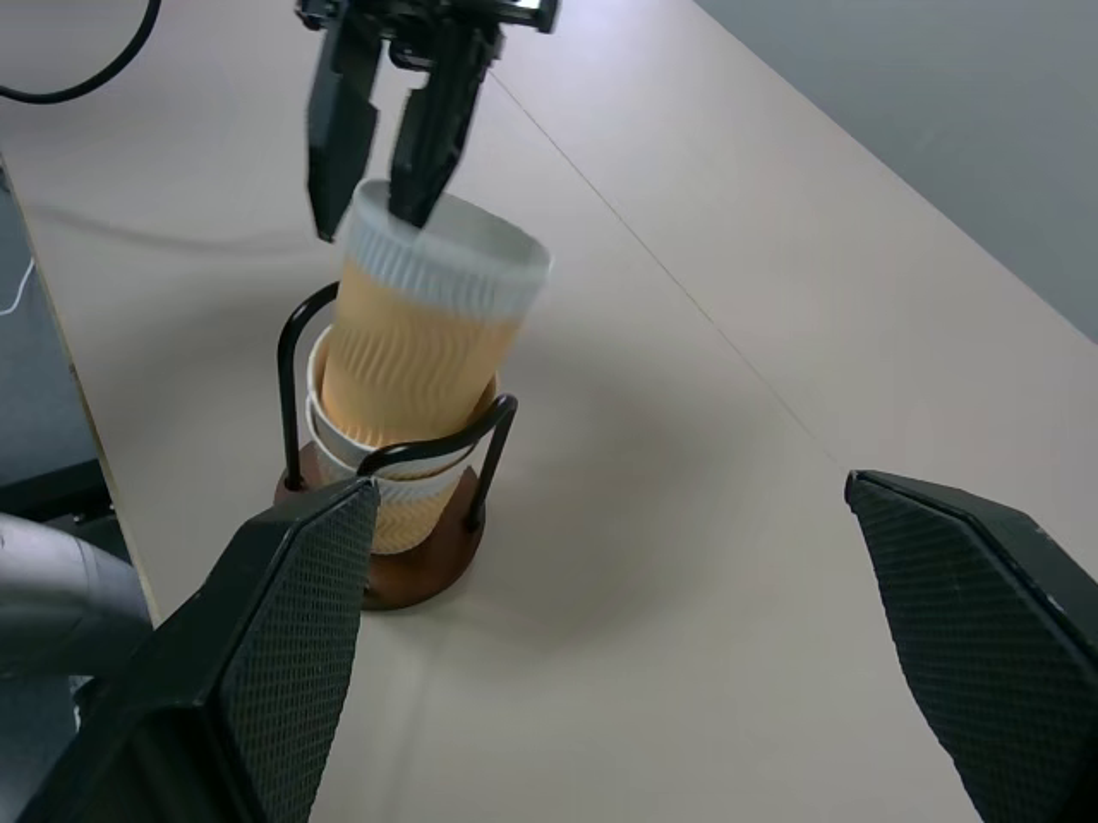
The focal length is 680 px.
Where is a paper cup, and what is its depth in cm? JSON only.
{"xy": [433, 304], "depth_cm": 21.1}
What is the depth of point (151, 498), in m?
0.324
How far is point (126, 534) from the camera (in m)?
0.313
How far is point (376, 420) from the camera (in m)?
0.242
